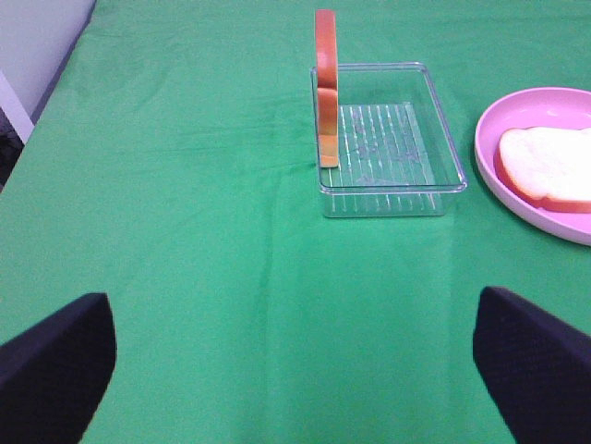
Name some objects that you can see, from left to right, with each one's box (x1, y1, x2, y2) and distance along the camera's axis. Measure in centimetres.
- bread slice: [315, 9, 339, 167], 40.6 cm
- pink plate: [475, 87, 591, 245], 52.5 cm
- bread slice: [495, 127, 591, 213], 45.2 cm

